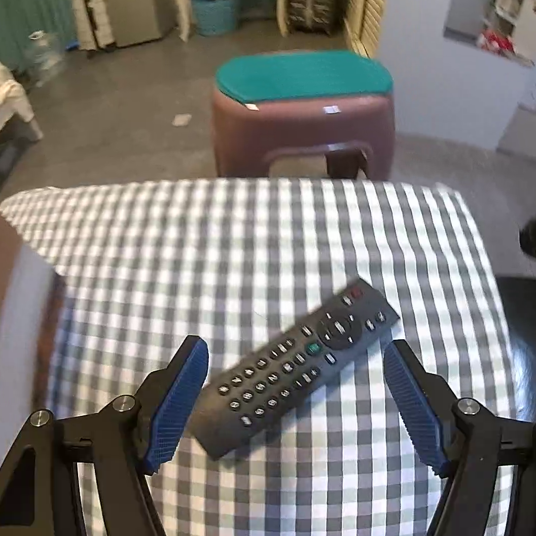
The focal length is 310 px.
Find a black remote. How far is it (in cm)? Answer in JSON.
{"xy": [239, 403], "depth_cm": 16.7}
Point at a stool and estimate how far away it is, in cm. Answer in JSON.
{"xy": [278, 105], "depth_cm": 43.3}
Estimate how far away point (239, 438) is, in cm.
15.6
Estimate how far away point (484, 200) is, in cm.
99.3
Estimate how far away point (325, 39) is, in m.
1.705
